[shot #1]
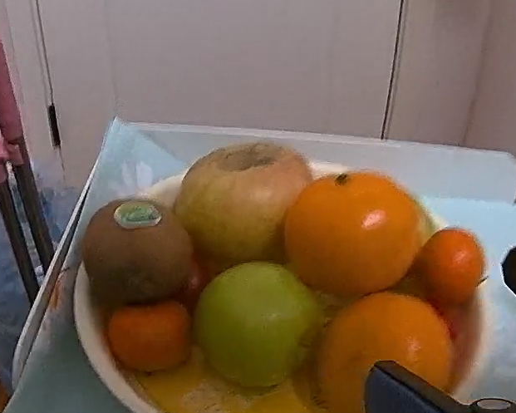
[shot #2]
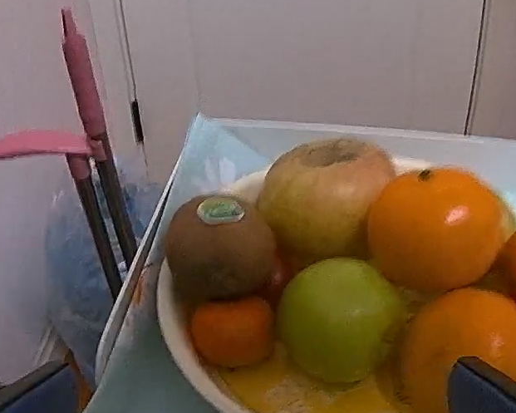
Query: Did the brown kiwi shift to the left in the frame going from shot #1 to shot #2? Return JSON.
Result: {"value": "no"}
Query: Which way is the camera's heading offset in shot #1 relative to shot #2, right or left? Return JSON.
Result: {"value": "right"}
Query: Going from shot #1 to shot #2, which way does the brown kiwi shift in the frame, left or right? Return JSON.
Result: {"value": "right"}
